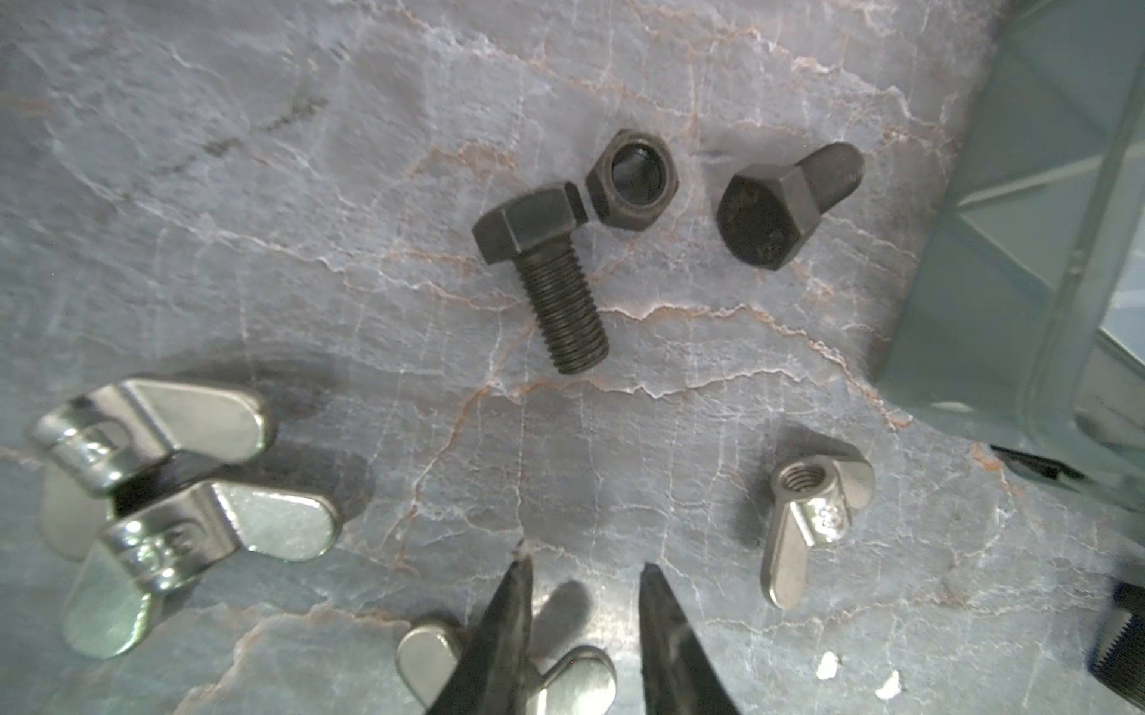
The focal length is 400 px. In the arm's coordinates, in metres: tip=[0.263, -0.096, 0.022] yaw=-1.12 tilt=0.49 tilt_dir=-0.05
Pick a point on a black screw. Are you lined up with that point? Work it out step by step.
Black screw: at (526, 229)
Going straight down, the gripper lands at: (564, 544)
Gap right in the image ≈ -0.012 m
Gap up in the image ≈ 0.076 m
Image right, in the arm's axes = (cos(yaw), sin(yaw)) = (cos(-1.12), sin(-1.12)) = (0.436, -0.900)
Image up, in the arm's axes = (-sin(yaw), cos(yaw)) = (0.900, 0.436)
Move = gap right × image right + gap up × image up = -0.012 × (0.436, -0.900) + 0.076 × (0.900, 0.436) = (0.063, 0.044) m
New position = tip + move = (0.263, -0.096) + (0.063, 0.044) = (0.326, -0.052) m
Distance to move = √(0.063² + 0.044²) = 0.077 m
Lined up (within 0.02 m)? 0.077 ≥ 0.02, so no
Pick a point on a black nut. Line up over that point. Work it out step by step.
Black nut: at (634, 180)
Going straight down, the gripper lands at: (564, 544)
Gap right in the image ≈ 0.019 m
Gap up in the image ≈ 0.094 m
Image right, in the arm's axes = (cos(yaw), sin(yaw)) = (cos(-1.12), sin(-1.12)) = (0.436, -0.900)
Image up, in the arm's axes = (-sin(yaw), cos(yaw)) = (0.900, 0.436)
Move = gap right × image right + gap up × image up = 0.019 × (0.436, -0.900) + 0.094 × (0.900, 0.436) = (0.093, 0.024) m
New position = tip + move = (0.263, -0.096) + (0.093, 0.024) = (0.356, -0.072) m
Distance to move = √(0.093² + 0.024²) = 0.096 m
Lined up before moving (within 0.02 m)? 0.096 ≥ 0.02, so no
